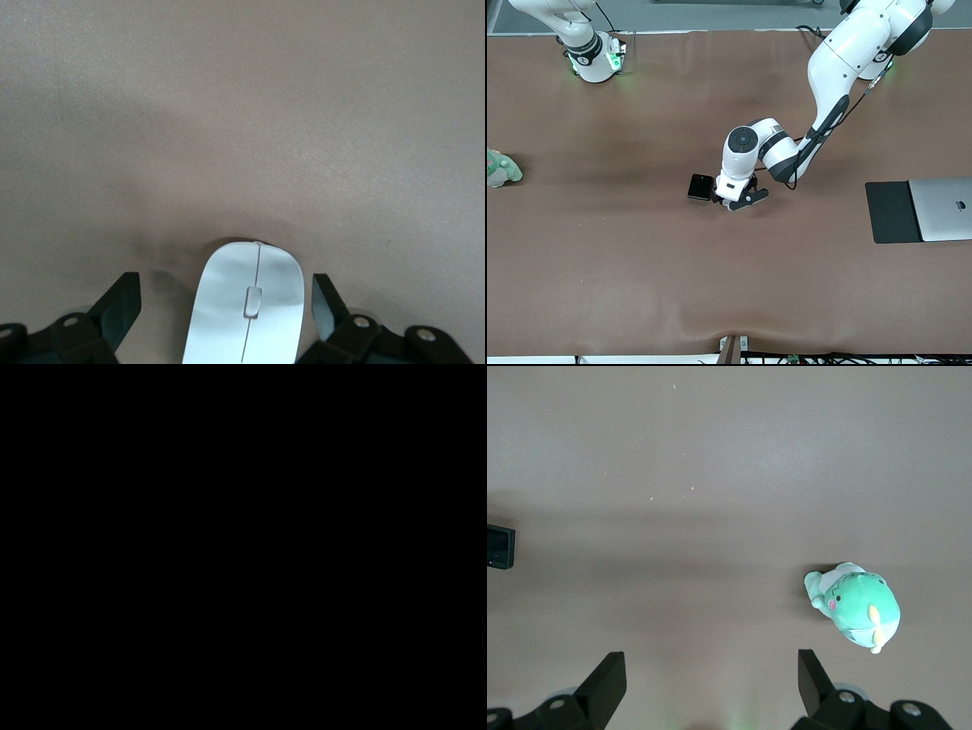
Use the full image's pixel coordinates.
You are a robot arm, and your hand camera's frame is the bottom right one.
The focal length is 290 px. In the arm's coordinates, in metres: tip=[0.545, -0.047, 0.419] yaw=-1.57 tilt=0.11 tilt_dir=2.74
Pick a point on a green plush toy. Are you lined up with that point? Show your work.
Green plush toy: pixel (857, 607)
Spot straight below the gripper: (732, 534)
Gap right in the picture: about 0.183 m
Gap up in the picture: about -0.080 m
Picture right, in the arm's axes = (cos(yaw), sin(yaw)) = (cos(-1.57), sin(-1.57)) = (0.001, -1.000)
Picture up, in the arm's axes = (-sin(yaw), cos(yaw)) = (1.000, 0.001)
Move = gap right * picture right + gap up * picture up = 0.183 * (0.001, -1.000) + (-0.080) * (1.000, 0.001) = (-0.080, -0.183) m
Goal = tip + move = (0.545, -0.047) + (-0.080, -0.183) = (0.465, -0.230) m
Length of the move = sqrt((-0.080)^2 + (-0.183)^2) = 0.200 m
Lined up (within 0.02 m)? 0.200 >= 0.02, so no
